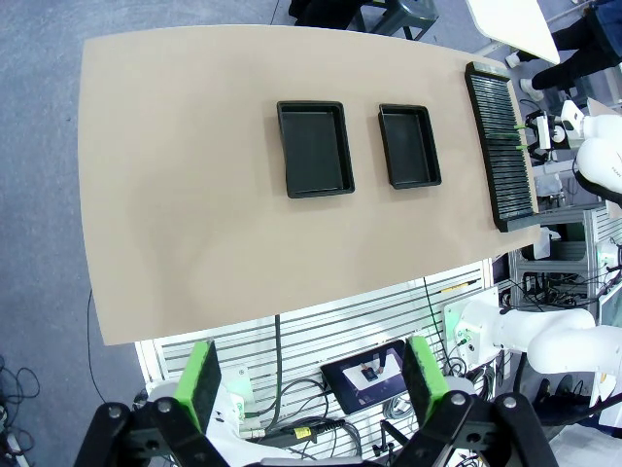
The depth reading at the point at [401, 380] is 79.9 centimetres.
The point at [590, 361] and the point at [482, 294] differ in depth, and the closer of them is the point at [590, 361].
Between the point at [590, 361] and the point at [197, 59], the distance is 102.1 centimetres.
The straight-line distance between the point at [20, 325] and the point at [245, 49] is 144.6 centimetres.
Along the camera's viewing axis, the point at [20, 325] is 111.0 centimetres out.
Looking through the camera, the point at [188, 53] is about 59.3 centimetres away.
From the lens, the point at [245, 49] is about 63.6 centimetres away.
